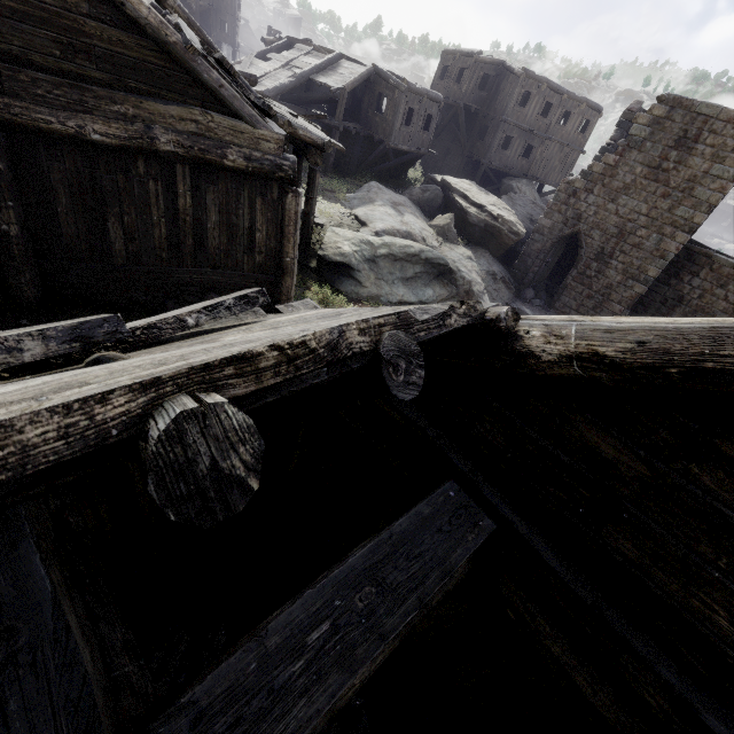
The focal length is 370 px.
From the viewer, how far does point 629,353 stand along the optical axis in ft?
5.59

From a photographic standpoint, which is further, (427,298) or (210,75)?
(427,298)

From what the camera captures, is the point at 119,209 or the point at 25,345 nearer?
the point at 25,345

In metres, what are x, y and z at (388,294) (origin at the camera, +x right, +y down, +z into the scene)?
(0.81, -2.79, 14.07)

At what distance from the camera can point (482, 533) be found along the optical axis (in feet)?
7.22

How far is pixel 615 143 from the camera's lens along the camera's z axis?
19.2 metres

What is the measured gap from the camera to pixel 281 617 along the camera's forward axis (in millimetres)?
1583

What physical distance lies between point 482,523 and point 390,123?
24259mm

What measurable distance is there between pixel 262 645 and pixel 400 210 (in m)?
18.9

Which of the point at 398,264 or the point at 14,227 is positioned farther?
the point at 398,264

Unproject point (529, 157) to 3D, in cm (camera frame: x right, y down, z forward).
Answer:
(1280, -1651, 2895)

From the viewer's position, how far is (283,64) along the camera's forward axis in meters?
21.2

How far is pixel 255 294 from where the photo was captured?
299 cm

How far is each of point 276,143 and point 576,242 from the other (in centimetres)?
2213

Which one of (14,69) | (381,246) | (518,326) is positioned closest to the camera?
(518,326)

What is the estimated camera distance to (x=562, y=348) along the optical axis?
6.21ft

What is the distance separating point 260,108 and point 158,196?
9.45ft

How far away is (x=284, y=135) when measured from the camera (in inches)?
280

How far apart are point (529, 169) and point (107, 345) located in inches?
1377

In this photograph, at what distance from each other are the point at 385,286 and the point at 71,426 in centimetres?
1392

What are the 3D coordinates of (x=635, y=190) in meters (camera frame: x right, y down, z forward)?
(11.97, -7.83, 16.33)

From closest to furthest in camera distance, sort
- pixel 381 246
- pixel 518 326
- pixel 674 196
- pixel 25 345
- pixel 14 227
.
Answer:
pixel 25 345
pixel 518 326
pixel 14 227
pixel 381 246
pixel 674 196

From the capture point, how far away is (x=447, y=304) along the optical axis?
6.12 ft
